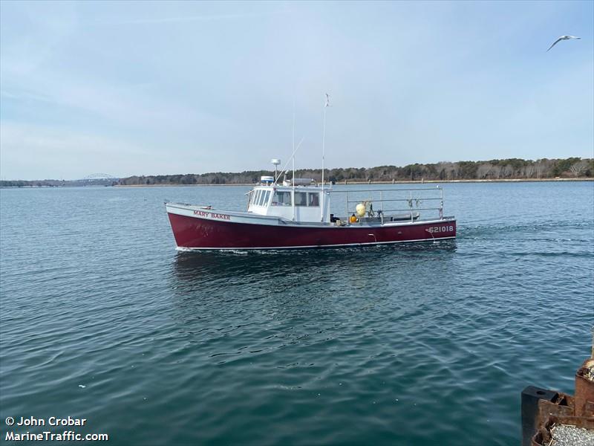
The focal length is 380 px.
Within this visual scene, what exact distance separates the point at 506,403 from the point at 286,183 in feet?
57.7

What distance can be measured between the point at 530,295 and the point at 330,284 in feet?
24.6

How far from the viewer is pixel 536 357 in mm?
9023

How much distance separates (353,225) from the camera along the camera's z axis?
77.3 ft

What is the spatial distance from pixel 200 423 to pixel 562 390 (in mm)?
7200

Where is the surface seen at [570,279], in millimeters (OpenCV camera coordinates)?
(11458, 2379, 15898)

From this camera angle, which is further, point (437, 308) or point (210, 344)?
point (437, 308)

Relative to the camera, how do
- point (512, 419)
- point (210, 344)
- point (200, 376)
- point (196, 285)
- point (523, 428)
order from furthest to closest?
1. point (196, 285)
2. point (210, 344)
3. point (200, 376)
4. point (512, 419)
5. point (523, 428)

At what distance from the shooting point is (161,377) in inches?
337

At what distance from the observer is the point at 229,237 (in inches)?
856

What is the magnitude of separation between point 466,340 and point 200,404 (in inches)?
271

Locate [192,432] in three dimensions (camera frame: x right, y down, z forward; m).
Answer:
(-1.82, 3.64, 6.61)

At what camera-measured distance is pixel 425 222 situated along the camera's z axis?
82.5 ft

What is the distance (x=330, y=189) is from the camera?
23.4 meters

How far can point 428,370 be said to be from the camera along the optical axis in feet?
28.2

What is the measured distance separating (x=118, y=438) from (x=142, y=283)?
35.7ft

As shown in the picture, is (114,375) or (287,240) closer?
(114,375)

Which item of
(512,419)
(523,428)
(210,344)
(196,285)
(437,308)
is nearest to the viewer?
(523,428)

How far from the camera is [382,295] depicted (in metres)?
14.5

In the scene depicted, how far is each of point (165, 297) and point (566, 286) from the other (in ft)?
51.4

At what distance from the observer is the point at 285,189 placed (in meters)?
22.7

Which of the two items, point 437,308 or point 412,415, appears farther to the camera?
point 437,308

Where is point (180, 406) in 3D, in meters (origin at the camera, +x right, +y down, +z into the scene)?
(-2.27, 3.57, 7.41)
